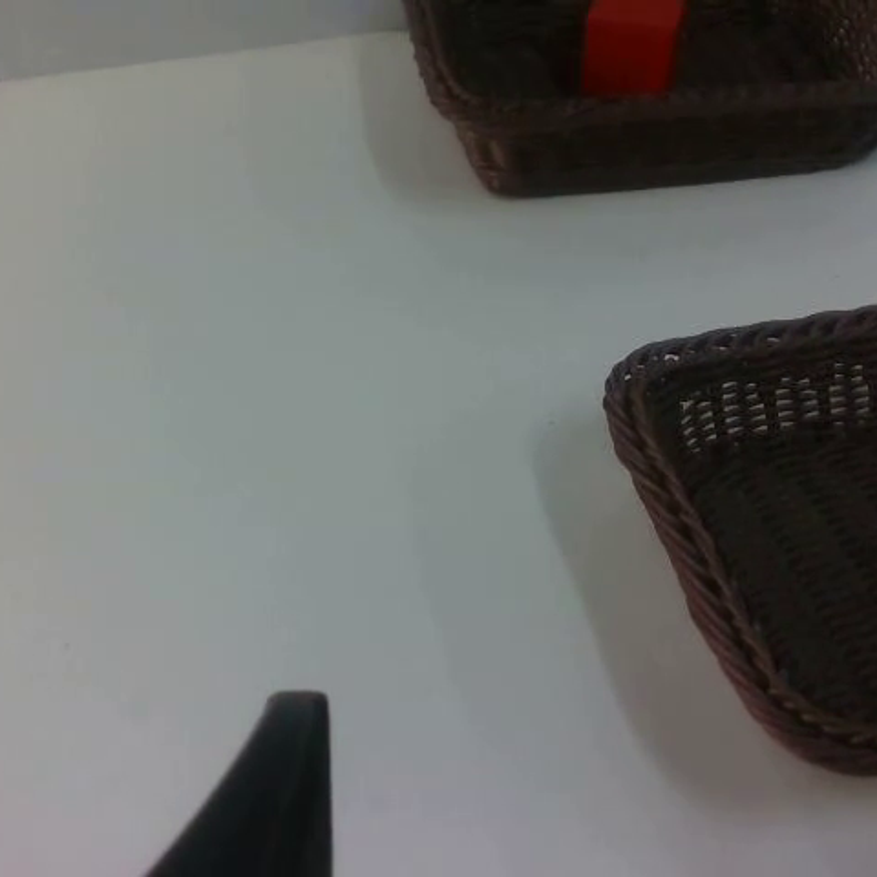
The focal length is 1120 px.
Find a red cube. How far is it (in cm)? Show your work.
Position in the image: (633, 35)
Opposite edges: (585, 48), (675, 48)
Size in pixels = 675 - 585 = 90 px
True size ≈ 4.9 cm
Depth = focal length × true size / size in pixels = 1120 × 4.9 / 90 = 61.0 cm
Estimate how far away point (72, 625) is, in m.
0.462
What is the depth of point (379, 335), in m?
0.569
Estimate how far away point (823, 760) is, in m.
0.360
